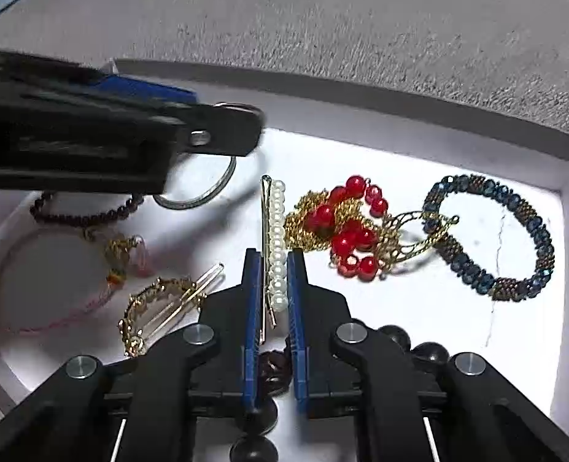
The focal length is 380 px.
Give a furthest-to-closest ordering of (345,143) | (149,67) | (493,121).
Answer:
(149,67) → (345,143) → (493,121)

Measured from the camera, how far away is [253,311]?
0.095 metres

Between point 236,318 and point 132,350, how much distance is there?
68mm

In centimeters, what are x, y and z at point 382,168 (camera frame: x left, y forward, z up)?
(-4.8, 17.8, 3.0)

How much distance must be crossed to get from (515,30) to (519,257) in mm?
247

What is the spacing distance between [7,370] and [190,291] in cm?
9.8

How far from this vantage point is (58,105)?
6.5 centimetres

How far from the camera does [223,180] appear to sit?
0.186 metres

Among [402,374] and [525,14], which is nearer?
[402,374]

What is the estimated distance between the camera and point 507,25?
26.3cm

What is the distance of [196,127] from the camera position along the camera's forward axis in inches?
4.87

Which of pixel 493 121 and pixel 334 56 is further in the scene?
pixel 334 56

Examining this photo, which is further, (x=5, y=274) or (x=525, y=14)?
(x=525, y=14)

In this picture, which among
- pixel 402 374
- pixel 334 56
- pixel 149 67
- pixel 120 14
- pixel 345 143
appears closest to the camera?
pixel 402 374

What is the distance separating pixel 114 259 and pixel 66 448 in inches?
4.82

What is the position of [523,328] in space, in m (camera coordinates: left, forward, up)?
(-0.091, 0.121, -0.041)

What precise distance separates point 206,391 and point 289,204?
0.374ft

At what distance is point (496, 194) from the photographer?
154mm

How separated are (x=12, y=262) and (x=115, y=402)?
0.494 feet

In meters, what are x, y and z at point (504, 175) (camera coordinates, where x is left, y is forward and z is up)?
(-0.107, 0.161, 0.023)

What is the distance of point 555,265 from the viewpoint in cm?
13.2

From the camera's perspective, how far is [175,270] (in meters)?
0.159

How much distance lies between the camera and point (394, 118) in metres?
0.169
